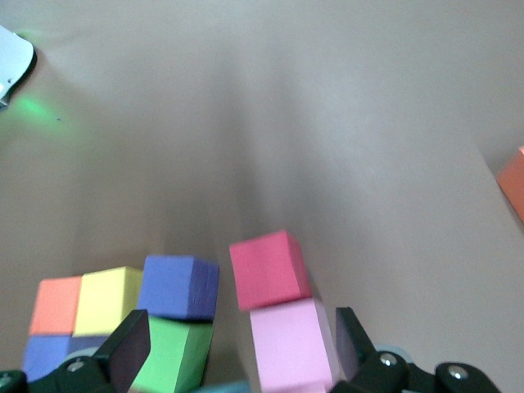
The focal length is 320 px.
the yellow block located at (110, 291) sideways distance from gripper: 15.1 centimeters to the left
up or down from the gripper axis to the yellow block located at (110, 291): down
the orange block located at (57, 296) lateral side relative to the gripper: left
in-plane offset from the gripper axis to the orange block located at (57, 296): 22.0 centimeters to the left, then 7.3 centimeters down
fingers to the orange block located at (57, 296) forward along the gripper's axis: 18.4 centimeters
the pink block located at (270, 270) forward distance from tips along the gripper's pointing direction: 12.0 centimeters
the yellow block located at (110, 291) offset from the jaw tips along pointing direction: 16.5 centimeters
